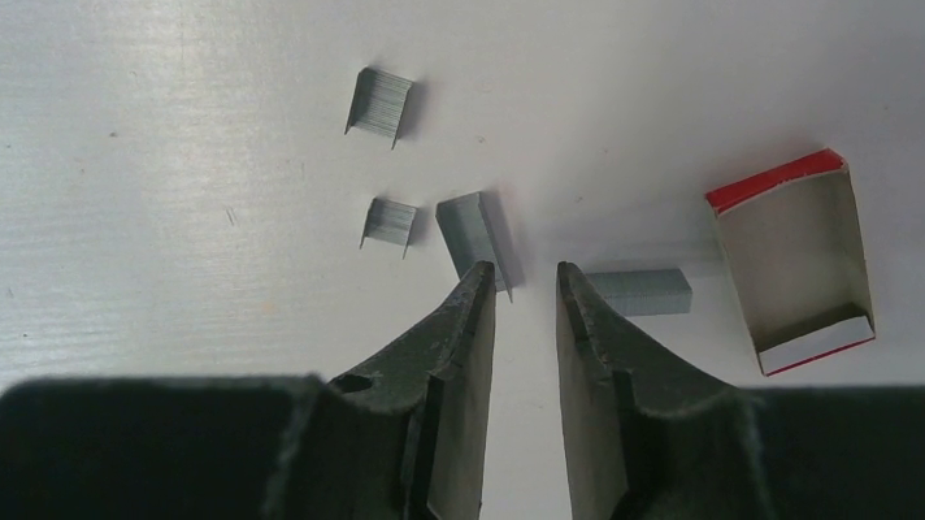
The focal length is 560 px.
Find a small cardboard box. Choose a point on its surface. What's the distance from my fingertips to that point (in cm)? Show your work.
Where the fingertips would meet: at (524, 273), depth ≈ 14.9 cm
Small cardboard box: at (787, 215), depth ≈ 16.6 cm
Forward = object depth - fingertip depth = 16.6 - 14.9 = 1.7 cm
Right of the fingertips ≈ 7.9 cm
Down from the fingertips ≈ -1.5 cm
Distance = √(forward² + right² + down²) = √(1.7² + 7.9² + (-1.5)²) = 8.2 cm
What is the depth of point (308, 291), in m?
0.169
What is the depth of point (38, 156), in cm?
14.6
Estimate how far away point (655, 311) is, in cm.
17.4
